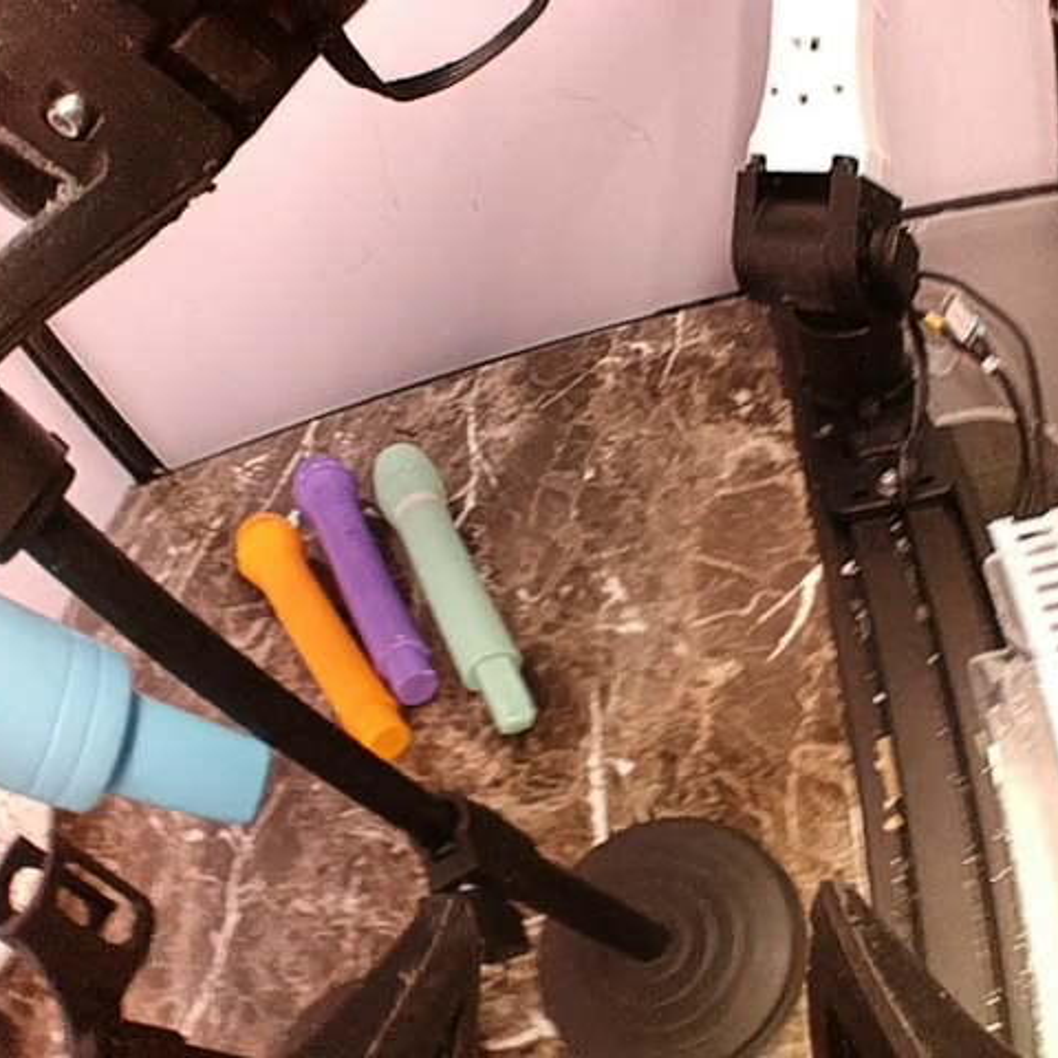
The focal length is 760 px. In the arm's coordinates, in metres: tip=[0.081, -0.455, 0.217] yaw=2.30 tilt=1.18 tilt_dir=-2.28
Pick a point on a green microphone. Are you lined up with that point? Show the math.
Green microphone: pixel (411, 494)
Going straight down, the gripper lands at: (808, 1030)
Offset right in the picture ≈ -0.196 m
Offset up in the picture ≈ 0.304 m
Picture right, in the arm's axes = (cos(yaw), sin(yaw)) = (cos(2.30), sin(2.30)) = (-0.666, 0.746)
Picture up, in the arm's axes = (-sin(yaw), cos(yaw)) = (-0.746, -0.666)
Move = offset right × picture right + offset up × picture up = -0.196 × (-0.666, 0.746) + 0.304 × (-0.746, -0.666) = (-0.096, -0.349) m
Goal = tip + move = (0.081, -0.455) + (-0.096, -0.349) = (-0.015, -0.804) m
Distance to move = √((-0.096)² + (-0.349)²) = 0.362 m
Lined up (within 0.02 m)? 0.362 ≥ 0.02, so no
